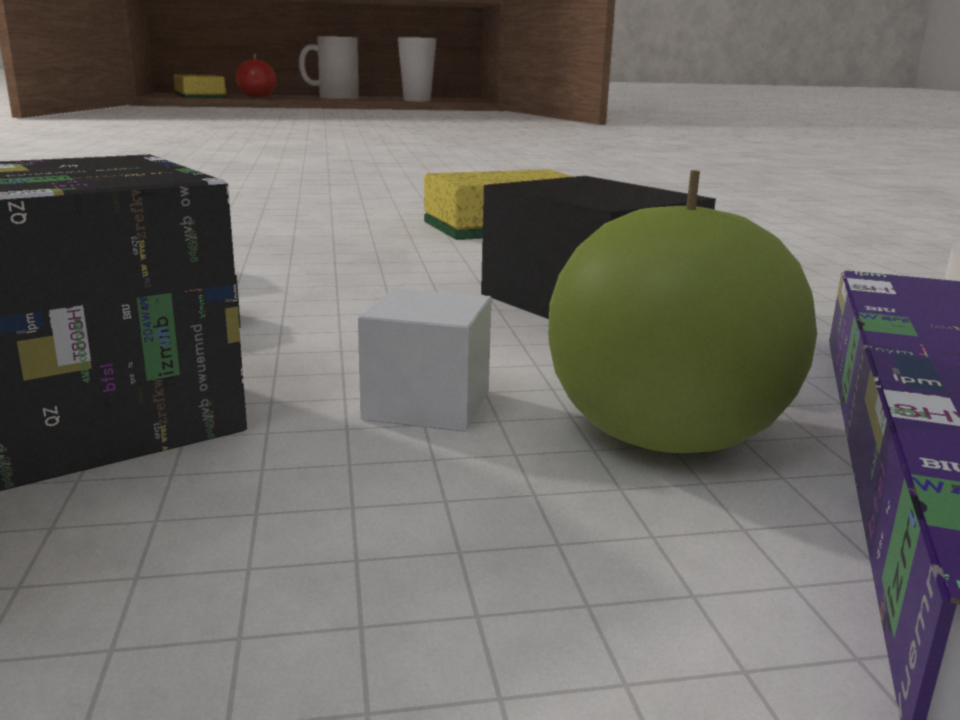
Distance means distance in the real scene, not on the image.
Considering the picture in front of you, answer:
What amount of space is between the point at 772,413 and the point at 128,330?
0.167 m

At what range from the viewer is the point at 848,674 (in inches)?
6.04

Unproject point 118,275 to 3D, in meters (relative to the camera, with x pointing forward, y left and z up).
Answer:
(0.209, 0.090, 0.021)

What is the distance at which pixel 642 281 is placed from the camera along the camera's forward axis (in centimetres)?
20.5

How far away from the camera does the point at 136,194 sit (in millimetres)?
206

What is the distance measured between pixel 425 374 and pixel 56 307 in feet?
0.319

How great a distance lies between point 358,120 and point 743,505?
1202mm

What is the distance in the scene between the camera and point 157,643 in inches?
6.17

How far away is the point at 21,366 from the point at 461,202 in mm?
319

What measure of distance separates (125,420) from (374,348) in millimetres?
70

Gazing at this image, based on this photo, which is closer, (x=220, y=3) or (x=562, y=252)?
(x=562, y=252)

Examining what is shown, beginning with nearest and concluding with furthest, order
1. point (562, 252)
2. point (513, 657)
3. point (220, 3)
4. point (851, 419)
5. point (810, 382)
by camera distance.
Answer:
point (513, 657)
point (851, 419)
point (810, 382)
point (562, 252)
point (220, 3)

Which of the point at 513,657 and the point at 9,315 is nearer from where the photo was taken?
the point at 513,657

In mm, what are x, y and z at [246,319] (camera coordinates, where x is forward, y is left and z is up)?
(344, 96, 17)

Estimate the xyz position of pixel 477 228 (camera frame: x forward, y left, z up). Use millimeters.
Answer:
(501, 2, 79)

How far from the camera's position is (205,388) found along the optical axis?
0.232m

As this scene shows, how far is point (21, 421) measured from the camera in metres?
0.205

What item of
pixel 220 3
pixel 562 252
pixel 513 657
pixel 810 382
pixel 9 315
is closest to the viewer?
pixel 513 657

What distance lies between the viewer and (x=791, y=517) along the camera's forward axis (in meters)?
0.206

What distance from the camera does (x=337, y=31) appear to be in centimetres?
166.8

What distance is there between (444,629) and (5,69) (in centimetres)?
126.4

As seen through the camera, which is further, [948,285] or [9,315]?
[948,285]

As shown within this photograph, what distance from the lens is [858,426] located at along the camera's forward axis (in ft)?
0.758
